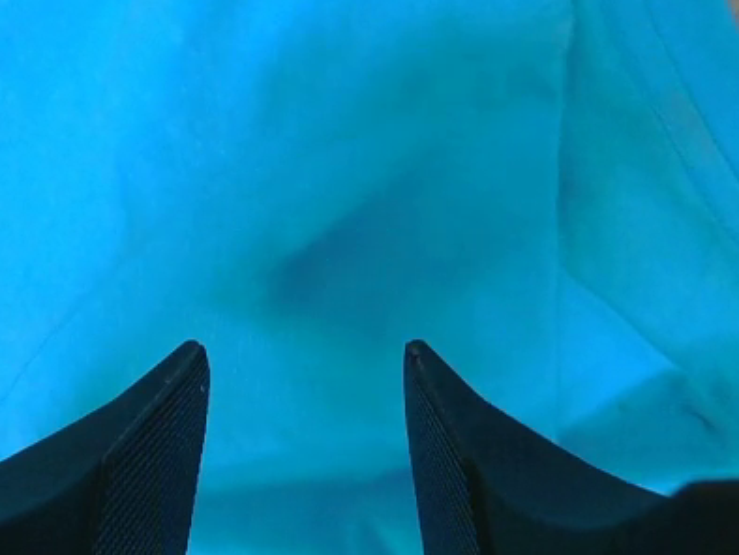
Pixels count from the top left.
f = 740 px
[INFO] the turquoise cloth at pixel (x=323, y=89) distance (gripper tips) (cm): 5.6
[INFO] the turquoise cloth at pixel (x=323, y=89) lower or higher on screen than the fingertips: higher
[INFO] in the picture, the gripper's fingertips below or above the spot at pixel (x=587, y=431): above
